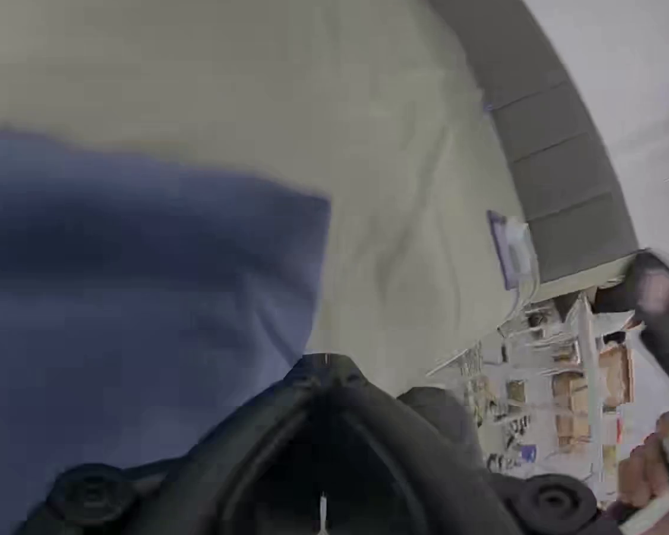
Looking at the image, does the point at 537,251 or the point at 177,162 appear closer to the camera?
the point at 177,162

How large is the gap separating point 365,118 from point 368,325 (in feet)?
0.69

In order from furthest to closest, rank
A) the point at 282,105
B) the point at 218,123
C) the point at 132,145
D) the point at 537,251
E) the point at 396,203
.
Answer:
the point at 537,251 > the point at 396,203 > the point at 282,105 > the point at 218,123 > the point at 132,145

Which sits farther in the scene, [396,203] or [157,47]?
[396,203]

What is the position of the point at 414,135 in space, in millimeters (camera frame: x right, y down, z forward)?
(108, -174, 418)

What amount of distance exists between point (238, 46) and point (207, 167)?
0.358ft

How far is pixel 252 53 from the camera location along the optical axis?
21.1cm

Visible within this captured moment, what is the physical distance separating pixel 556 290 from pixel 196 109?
954mm

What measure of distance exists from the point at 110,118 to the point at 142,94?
0.03 metres

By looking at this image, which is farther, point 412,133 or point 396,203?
point 412,133

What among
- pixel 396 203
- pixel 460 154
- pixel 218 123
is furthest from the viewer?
pixel 460 154

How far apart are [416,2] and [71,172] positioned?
98.8 cm

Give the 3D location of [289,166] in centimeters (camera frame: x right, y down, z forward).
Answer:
(-3.2, -7.0, 22.6)

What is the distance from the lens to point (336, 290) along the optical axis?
0.817 feet

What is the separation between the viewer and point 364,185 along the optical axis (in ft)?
0.99

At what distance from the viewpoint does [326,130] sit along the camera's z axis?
0.27m

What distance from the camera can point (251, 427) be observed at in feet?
0.25

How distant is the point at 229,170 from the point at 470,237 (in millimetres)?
414

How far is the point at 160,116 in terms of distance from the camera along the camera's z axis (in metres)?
0.15

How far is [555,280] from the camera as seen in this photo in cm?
75.0

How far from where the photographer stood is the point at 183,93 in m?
0.16

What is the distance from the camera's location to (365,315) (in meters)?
0.27

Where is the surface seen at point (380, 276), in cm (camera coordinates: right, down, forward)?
(4.0, 0.8, 29.4)
